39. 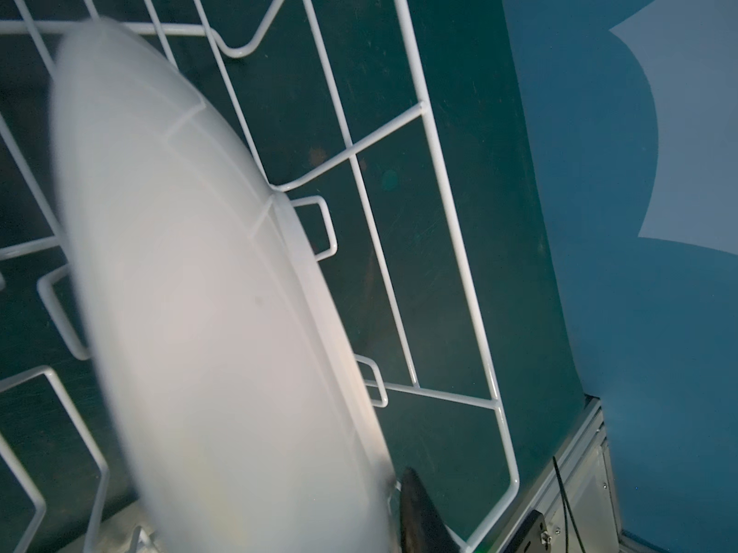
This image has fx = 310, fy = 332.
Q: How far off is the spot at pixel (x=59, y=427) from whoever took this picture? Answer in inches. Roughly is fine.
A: ~6 in
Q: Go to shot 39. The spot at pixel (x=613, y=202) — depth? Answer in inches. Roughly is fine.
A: ~16 in
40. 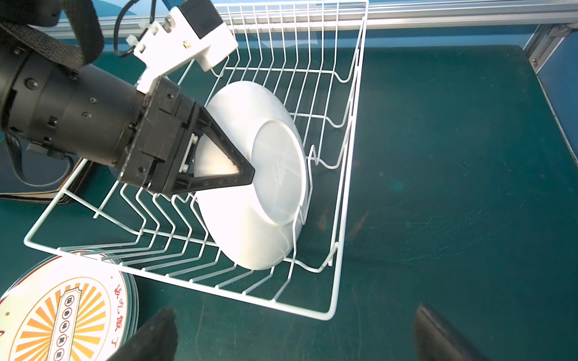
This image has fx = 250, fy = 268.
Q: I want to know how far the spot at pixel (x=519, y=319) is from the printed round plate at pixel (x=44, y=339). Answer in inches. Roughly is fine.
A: ~22 in
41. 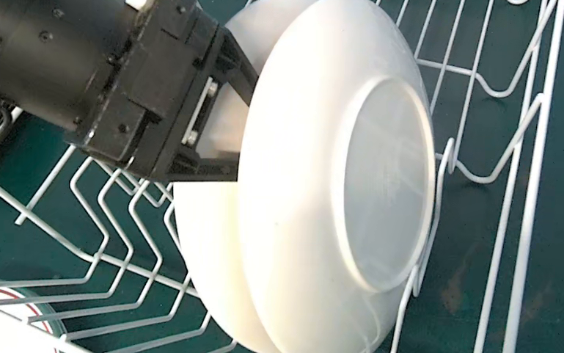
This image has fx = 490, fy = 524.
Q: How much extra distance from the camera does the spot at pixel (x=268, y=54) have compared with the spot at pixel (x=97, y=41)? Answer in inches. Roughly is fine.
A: ~2 in
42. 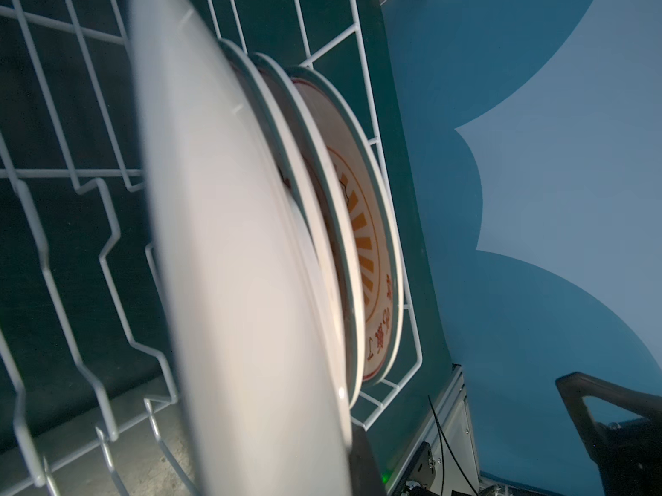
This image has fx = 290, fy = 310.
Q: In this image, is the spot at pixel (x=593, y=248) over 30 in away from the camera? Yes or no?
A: no
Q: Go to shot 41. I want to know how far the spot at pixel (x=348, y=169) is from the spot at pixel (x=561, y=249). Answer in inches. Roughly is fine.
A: ~8 in
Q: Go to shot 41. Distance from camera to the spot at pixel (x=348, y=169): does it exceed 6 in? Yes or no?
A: yes
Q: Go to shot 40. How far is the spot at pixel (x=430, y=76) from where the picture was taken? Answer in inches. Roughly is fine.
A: ~18 in
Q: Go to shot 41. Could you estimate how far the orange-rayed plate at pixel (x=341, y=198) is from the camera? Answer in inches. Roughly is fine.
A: ~9 in
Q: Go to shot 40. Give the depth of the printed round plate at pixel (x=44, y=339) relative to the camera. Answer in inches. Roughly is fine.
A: ~13 in
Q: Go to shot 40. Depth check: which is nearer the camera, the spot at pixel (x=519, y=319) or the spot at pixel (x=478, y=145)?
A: the spot at pixel (x=519, y=319)
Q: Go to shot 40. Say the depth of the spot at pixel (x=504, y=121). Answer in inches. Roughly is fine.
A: ~16 in
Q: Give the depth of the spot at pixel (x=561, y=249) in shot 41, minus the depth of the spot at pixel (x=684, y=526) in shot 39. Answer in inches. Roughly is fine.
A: -6 in
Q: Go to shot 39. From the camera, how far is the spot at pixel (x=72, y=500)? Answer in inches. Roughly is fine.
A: ~6 in
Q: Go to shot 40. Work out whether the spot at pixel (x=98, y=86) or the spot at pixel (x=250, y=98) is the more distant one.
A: the spot at pixel (x=250, y=98)
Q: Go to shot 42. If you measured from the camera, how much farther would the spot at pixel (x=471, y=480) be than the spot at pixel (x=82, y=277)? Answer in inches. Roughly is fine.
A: ~17 in
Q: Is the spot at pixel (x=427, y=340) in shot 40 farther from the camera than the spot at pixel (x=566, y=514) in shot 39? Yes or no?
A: no
